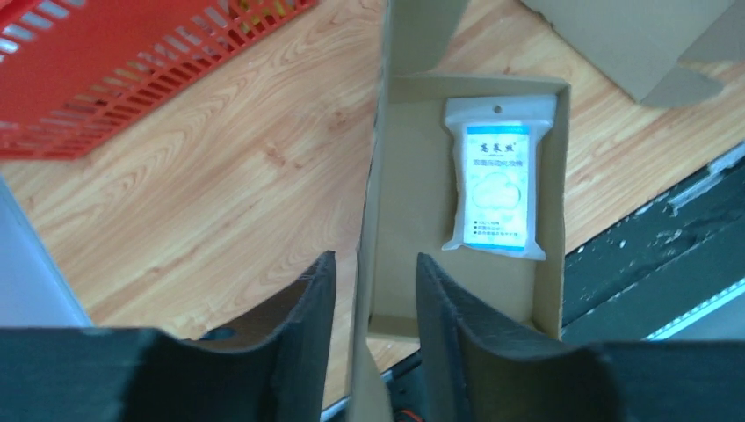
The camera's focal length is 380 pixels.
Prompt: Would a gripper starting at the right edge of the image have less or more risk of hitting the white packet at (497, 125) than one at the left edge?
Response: More

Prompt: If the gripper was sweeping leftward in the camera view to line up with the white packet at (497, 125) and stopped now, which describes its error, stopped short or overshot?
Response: Overshot

